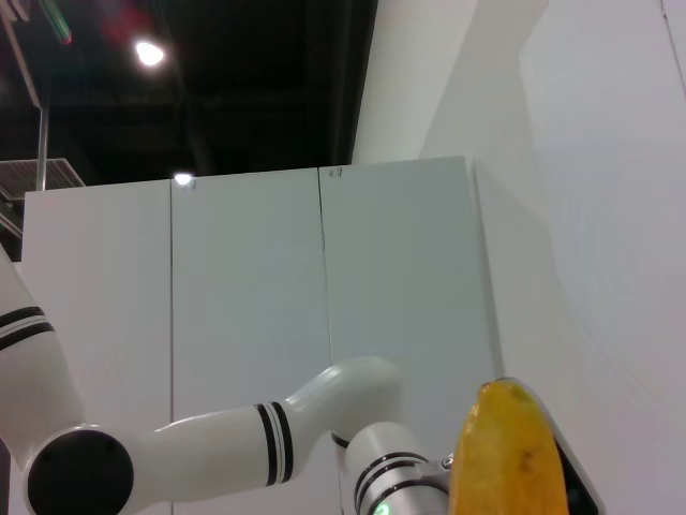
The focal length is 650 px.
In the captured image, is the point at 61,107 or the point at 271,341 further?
the point at 61,107

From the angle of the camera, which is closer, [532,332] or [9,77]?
[532,332]

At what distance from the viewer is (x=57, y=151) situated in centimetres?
407.9

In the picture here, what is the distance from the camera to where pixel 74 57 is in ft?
11.62

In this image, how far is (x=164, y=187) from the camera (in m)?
1.45

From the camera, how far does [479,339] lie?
134.5cm

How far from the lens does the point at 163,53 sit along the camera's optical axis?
11.987ft

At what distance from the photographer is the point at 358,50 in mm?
2665

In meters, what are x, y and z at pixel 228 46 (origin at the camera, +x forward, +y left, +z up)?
(3.725, 0.693, 1.218)

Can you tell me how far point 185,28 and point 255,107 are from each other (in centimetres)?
88.7

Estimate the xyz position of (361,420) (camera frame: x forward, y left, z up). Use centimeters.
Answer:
(42.6, -0.7, -10.5)

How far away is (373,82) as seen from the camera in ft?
8.64

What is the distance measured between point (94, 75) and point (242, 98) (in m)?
0.90

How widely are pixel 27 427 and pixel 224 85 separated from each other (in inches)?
153.92

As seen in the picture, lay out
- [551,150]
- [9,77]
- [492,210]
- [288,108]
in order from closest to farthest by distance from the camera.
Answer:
[551,150] → [492,210] → [9,77] → [288,108]

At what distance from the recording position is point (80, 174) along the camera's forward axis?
437.0cm

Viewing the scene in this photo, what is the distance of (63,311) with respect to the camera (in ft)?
4.59

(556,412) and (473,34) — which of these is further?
(473,34)

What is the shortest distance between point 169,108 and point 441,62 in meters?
3.00

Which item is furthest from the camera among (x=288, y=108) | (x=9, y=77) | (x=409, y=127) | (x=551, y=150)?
(x=288, y=108)

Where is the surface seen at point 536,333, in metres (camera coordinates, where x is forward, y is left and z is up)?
(1.115, -0.319, -0.125)

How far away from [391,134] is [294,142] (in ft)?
8.50

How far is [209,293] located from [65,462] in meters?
1.05
